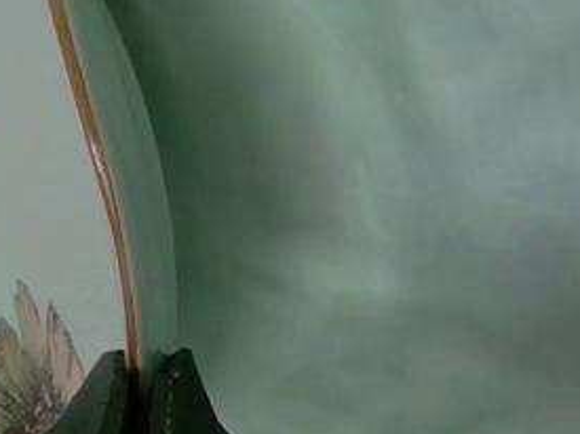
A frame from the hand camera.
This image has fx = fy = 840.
the spot at (x=465, y=79) depth estimate:
12.7 centimetres
which farther the spot at (x=387, y=251) or the spot at (x=228, y=215):
the spot at (x=228, y=215)
depth of the spot at (x=243, y=283):
18.5 centimetres
farther from camera (the spot at (x=484, y=262) vs the spot at (x=540, y=17)):
the spot at (x=484, y=262)
the spot at (x=412, y=232) depth estimate:
14.5 centimetres
